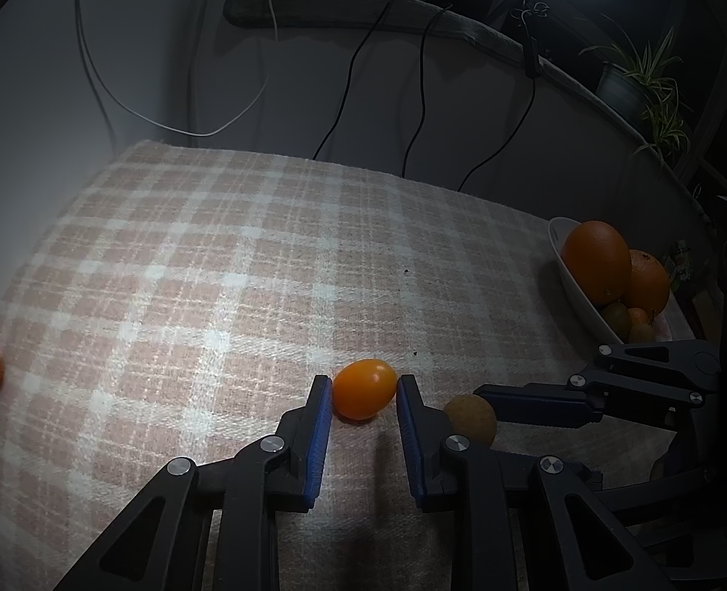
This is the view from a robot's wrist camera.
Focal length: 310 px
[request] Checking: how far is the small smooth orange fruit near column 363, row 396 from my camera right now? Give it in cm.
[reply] 11.4cm, roughly.
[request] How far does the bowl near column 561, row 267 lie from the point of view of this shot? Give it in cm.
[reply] Estimated at 19.6cm.
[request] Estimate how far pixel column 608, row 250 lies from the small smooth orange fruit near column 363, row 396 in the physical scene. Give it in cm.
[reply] Estimated: 21.2cm.
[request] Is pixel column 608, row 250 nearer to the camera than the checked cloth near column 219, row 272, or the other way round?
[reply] That would be the checked cloth near column 219, row 272.
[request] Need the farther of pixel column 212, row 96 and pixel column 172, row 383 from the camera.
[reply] I think pixel column 212, row 96.
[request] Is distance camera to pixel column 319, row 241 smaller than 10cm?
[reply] nope
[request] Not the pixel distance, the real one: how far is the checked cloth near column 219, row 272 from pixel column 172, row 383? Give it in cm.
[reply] My estimate is 6.6cm.
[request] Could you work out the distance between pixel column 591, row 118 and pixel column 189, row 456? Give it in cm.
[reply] Looks like 64.4cm.
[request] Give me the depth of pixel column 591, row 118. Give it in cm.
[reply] I'd estimate 36.3cm.
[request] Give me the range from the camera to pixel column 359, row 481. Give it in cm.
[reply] 10.5cm or so.
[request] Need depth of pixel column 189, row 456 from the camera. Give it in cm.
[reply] Roughly 9.3cm.
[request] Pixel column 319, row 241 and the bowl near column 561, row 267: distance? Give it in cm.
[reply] Around 17.3cm.
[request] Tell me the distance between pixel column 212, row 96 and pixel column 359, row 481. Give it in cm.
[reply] They're about 47.3cm apart.
